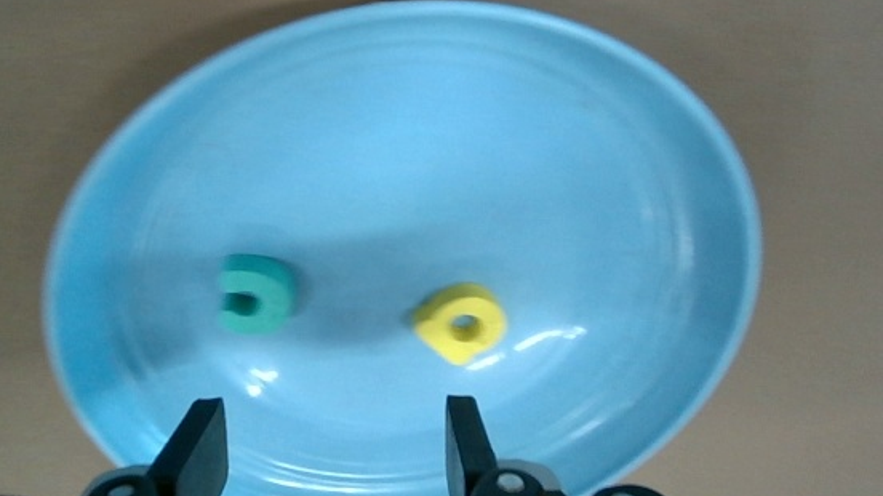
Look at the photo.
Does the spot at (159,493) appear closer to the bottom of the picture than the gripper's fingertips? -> Yes.
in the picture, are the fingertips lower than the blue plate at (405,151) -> Yes.
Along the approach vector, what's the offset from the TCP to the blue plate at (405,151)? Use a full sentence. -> Looking down the gripper's axis, the fingertips are behind the blue plate by 0.5 inches.
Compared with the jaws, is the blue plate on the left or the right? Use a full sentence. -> Relative to the gripper, the blue plate is on the right.
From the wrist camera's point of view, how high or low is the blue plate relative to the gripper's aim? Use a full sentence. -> To bring the jaws onto the blue plate vertically in the wrist view, the gripper should travel 2.9 inches up.
